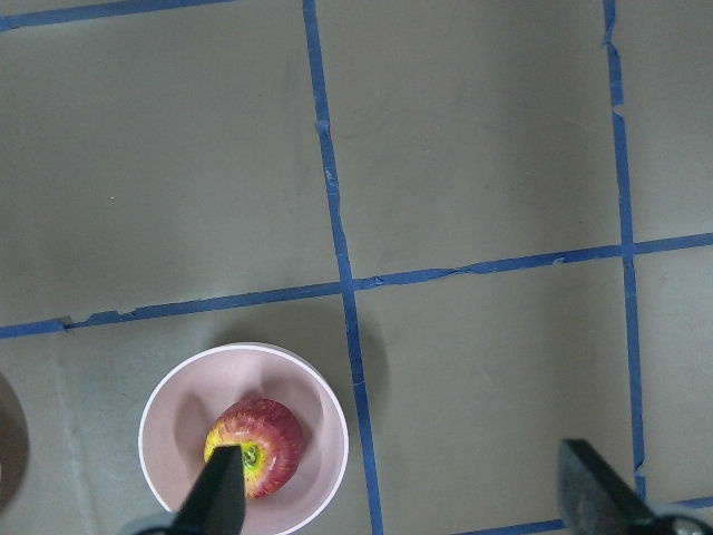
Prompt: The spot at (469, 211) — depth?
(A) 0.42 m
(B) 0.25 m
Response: A

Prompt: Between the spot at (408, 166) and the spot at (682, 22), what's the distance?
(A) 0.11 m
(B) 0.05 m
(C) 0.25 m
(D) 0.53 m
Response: C

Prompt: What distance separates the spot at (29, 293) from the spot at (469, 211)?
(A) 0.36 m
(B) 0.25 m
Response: A

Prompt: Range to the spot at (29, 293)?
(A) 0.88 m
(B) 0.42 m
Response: B

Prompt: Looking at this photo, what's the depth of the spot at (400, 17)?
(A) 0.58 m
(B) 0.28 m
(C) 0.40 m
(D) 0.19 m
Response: C

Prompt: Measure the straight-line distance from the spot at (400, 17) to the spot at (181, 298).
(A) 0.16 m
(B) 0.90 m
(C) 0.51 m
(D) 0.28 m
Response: D

